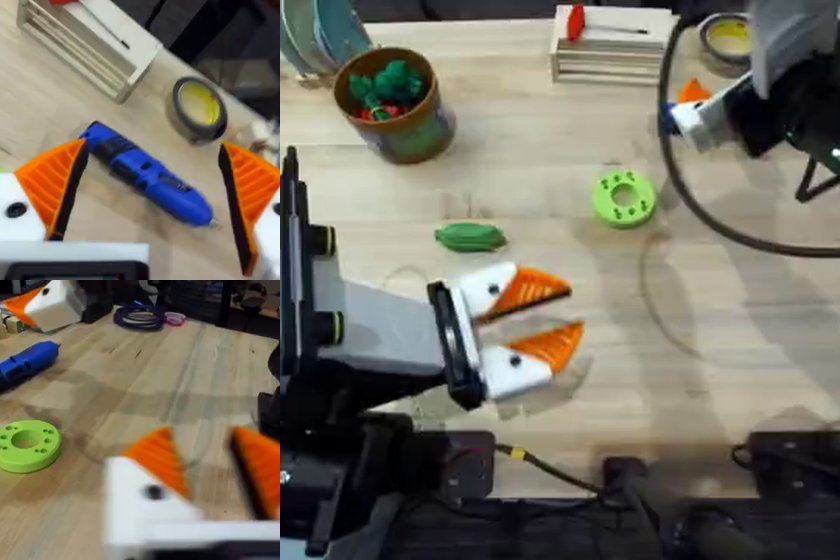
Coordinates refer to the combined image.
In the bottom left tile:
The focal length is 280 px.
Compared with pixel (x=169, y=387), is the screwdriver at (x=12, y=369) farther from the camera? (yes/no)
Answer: no
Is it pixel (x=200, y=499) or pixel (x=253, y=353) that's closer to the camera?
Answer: Closer: pixel (x=200, y=499)
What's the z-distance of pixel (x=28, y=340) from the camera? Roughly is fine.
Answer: Looks like 0.66 metres.
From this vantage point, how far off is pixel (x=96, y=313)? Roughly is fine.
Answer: 0.81 metres or so.
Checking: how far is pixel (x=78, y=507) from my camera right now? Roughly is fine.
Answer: Close to 0.32 metres.
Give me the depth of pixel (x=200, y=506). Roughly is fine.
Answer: 0.34 metres, roughly.
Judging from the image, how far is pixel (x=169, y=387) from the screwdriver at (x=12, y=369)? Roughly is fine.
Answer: 0.29 metres or so.
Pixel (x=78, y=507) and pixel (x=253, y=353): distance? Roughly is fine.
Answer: Best guess: 0.64 metres.
